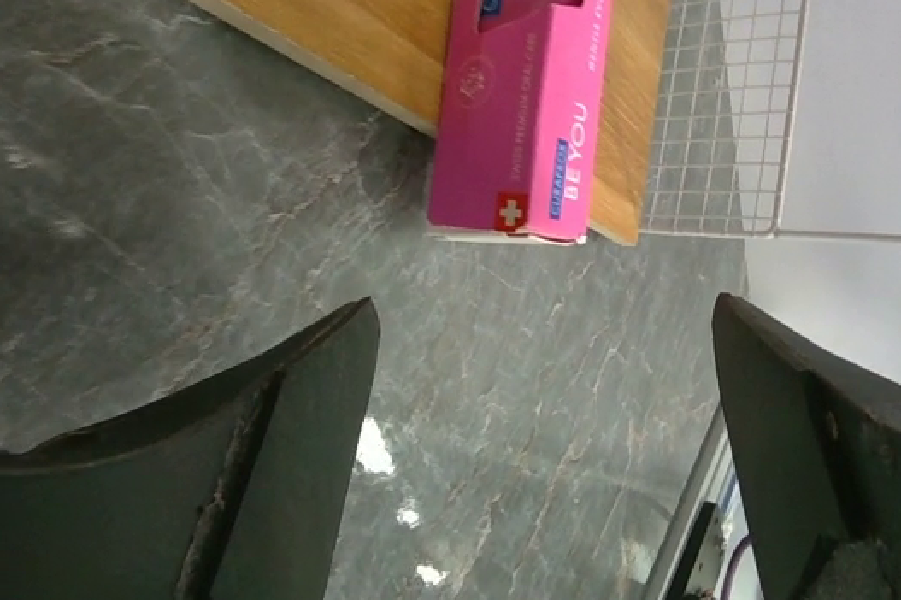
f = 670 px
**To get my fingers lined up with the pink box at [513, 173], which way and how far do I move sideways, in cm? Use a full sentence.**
Measured sideways from the fingers, the position of the pink box is 0.8 cm to the left.

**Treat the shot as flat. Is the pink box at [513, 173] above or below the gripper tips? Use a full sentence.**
The pink box at [513, 173] appears above the gripper tips in the shot.

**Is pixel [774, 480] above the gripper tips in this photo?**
No.

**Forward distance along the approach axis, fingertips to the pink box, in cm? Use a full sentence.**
Ignoring sideways offset, the pink box is ahead of the fingertips along the approach axis by 4.6 cm.

